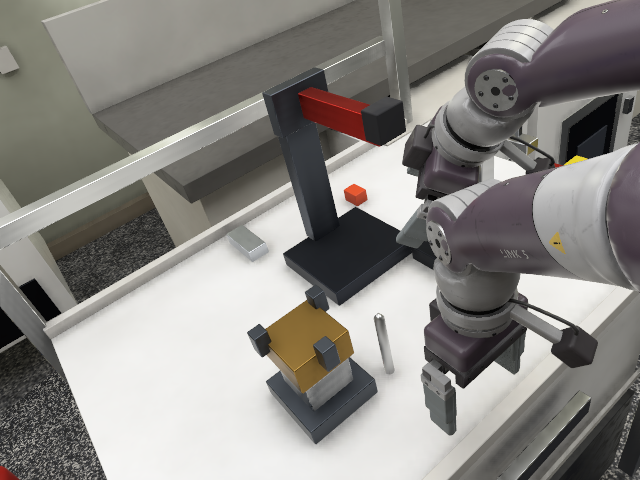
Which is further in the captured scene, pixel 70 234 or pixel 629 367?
pixel 70 234

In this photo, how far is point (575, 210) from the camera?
0.229m

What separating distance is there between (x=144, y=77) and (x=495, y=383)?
1.485m

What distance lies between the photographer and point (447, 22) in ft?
5.144

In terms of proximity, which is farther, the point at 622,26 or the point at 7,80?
the point at 7,80

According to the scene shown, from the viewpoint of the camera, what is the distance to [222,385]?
29.07 inches

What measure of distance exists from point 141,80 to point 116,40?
0.141 meters

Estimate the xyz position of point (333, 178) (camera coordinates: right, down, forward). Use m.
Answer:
(0.031, -0.141, 1.132)

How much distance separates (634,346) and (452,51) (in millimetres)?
917

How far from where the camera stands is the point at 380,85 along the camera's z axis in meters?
1.316

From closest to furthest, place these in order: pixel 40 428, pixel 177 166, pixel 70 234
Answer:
pixel 177 166
pixel 40 428
pixel 70 234

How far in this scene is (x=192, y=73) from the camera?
5.639ft

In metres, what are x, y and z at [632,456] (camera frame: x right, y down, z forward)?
(0.763, 0.529, 1.205)

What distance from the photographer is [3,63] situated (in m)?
2.238

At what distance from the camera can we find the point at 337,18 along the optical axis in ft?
6.150

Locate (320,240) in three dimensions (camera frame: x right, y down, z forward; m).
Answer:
(0.001, 0.001, 0.913)

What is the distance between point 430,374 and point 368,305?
13.46 inches

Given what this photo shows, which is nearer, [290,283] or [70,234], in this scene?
[290,283]

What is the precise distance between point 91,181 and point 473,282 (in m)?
0.730

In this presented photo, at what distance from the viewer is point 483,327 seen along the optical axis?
0.420 m

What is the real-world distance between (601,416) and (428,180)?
2.391ft

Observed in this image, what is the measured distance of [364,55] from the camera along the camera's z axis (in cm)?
112.1

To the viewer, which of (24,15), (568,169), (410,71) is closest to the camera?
(568,169)
